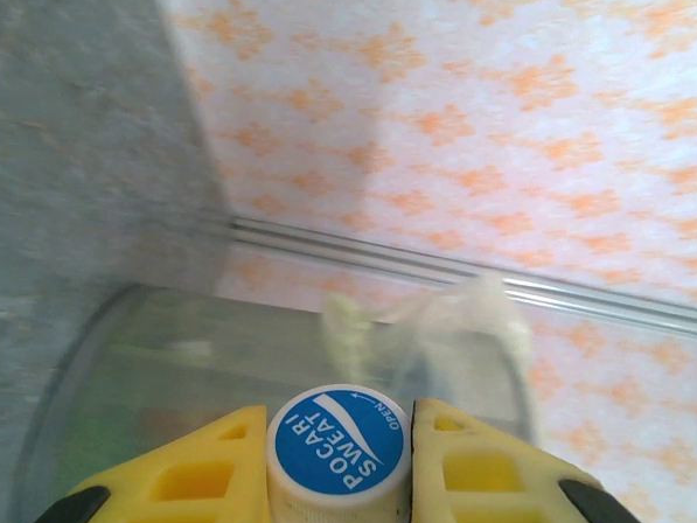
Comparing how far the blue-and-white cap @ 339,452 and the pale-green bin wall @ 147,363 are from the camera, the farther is the pale-green bin wall.
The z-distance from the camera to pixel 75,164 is 0.248 m.
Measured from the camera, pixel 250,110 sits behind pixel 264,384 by 0.160 m.
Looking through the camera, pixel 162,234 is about 0.387 m away.
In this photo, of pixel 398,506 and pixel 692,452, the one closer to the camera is pixel 398,506.
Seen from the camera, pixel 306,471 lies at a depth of 0.073 m.
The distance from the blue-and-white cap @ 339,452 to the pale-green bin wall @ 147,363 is 0.254 m.
